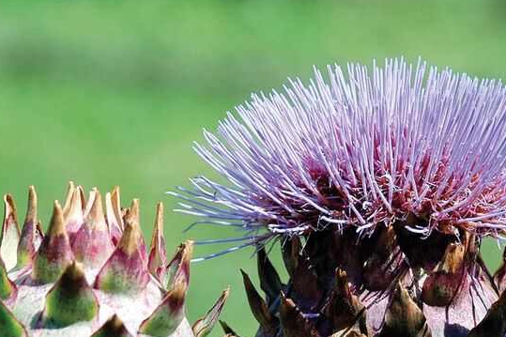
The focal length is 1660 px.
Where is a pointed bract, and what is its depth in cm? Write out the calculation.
Pixel: (53, 250)
Edge pixels: (45, 283), (60, 205)
Apparent span = sqrt((60 - 45)^2 + (283 - 205)^2) = 79 px
Physical span ≈ 2.2 cm
Distance from the camera = focal length * physical span / apparent span = 1660 * 2.2 / 79 = 46.2 cm
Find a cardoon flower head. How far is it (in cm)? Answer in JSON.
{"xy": [388, 270], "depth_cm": 47.0}
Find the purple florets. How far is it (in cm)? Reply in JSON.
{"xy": [383, 158], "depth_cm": 47.2}
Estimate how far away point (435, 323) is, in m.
0.46
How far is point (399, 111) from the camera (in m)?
0.47
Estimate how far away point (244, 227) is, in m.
0.49
